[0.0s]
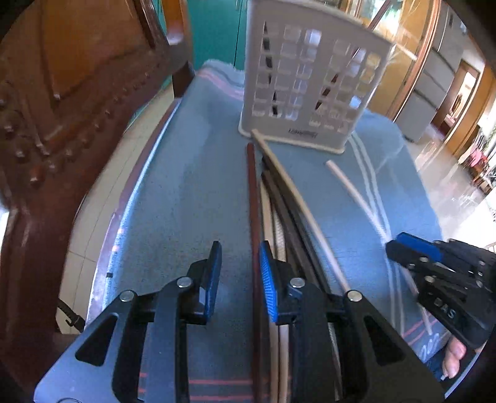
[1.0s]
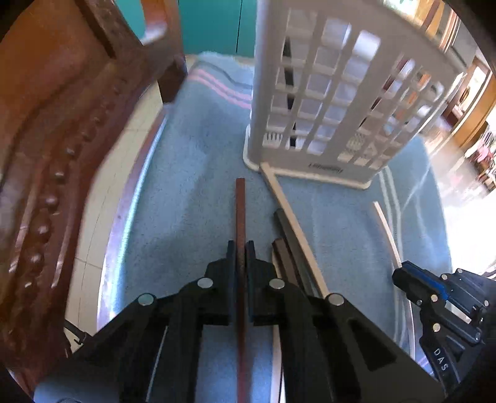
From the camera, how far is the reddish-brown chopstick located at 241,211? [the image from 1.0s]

130 millimeters

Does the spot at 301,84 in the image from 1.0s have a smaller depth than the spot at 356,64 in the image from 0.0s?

Yes

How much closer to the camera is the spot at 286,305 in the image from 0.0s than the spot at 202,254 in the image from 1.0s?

49 millimeters

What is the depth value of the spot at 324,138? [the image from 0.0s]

195 millimeters

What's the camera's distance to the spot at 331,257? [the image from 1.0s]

122 millimeters

